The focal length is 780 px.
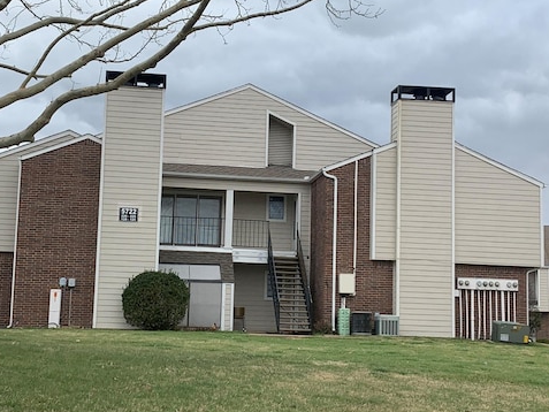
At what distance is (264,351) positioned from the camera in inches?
575

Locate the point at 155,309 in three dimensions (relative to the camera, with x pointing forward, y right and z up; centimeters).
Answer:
(2144, -327, -284)

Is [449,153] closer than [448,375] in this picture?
No

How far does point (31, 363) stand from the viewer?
1092 centimetres

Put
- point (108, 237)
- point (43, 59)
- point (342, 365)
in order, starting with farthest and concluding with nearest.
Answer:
point (108, 237)
point (342, 365)
point (43, 59)

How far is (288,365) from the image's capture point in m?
12.4

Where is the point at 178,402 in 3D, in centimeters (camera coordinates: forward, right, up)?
(852, -105, -215)

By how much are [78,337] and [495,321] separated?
12779 mm

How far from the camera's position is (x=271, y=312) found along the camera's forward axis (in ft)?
85.4

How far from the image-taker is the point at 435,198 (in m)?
23.5

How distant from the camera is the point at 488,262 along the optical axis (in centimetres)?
2381

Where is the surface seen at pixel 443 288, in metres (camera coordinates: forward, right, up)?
(23.46, 5.10, -2.48)

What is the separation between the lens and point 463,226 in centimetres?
2377

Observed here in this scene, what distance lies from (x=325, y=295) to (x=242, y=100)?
24.6 ft

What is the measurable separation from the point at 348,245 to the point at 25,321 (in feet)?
31.6

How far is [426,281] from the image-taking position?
76.5 ft

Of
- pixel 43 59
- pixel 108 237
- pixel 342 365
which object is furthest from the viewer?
pixel 108 237

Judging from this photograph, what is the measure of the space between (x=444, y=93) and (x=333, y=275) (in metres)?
6.61

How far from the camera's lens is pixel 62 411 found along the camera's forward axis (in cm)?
780

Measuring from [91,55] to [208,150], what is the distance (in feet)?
53.6

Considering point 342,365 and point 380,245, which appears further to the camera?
point 380,245

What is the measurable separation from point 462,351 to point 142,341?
6.96 meters
